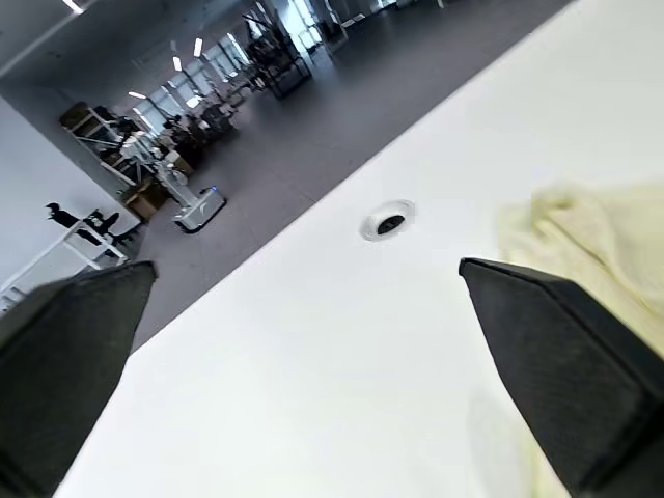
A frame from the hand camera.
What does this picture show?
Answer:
A tilted view past two dark gripper fingers shows a white tabletop with a round fitting set in it and a pale yellow cloth at the right, with a grey-floored room full of equipment behind.
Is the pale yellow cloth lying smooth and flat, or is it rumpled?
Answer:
rumpled, with raised folds
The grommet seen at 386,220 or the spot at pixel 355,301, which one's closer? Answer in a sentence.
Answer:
That would be the spot at pixel 355,301.
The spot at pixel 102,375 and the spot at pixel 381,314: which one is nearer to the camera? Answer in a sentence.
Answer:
It looks like the spot at pixel 102,375 is nearer.
